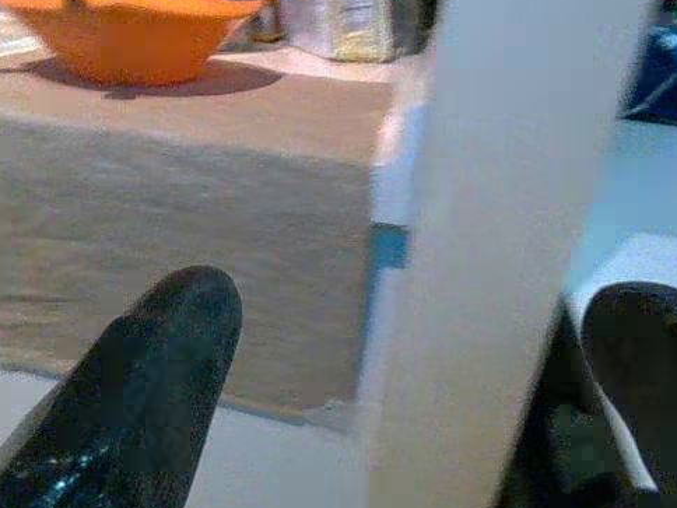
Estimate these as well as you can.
the surface at (x=266, y=38) depth (from camera) ... 28 inches
farthest of the surface at (x=2, y=251) and the surface at (x=660, y=426) ... the surface at (x=2, y=251)
lens-to-surface at (x=486, y=441) distance ... 15 inches
the surface at (x=532, y=231) range from camera ... 12 inches
3D dist the surface at (x=2, y=251) to the surface at (x=532, y=231) ... 14 inches
the surface at (x=237, y=165) distance to camera ... 13 inches
direct distance the surface at (x=266, y=38)–the surface at (x=237, y=165) ... 17 inches
